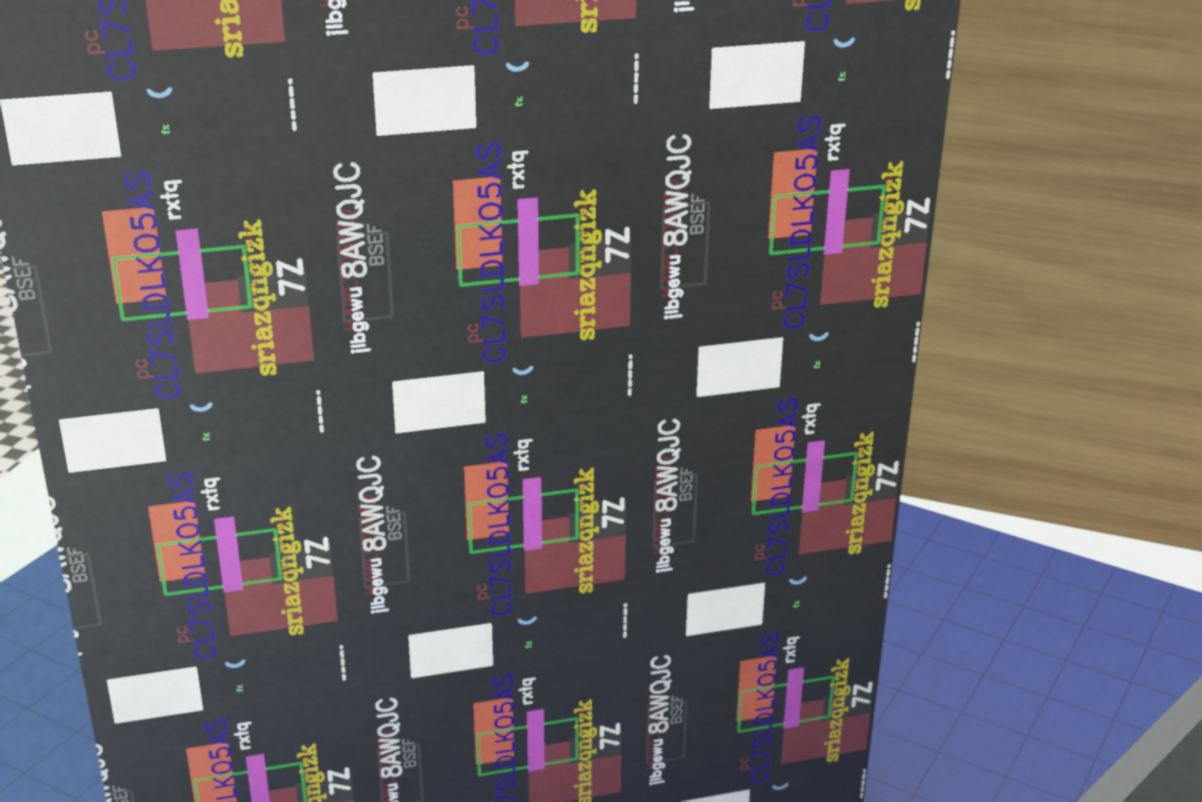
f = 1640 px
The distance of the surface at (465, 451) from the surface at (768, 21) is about 11.6cm.
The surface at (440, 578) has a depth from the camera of 38.6cm.
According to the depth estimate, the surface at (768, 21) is 33.7cm from the camera.
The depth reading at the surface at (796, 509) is 40.2cm.
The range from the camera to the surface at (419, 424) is 36.4cm.
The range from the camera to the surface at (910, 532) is 61.1cm.
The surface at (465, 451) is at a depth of 37.0cm.
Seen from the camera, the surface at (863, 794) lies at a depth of 45.9cm.
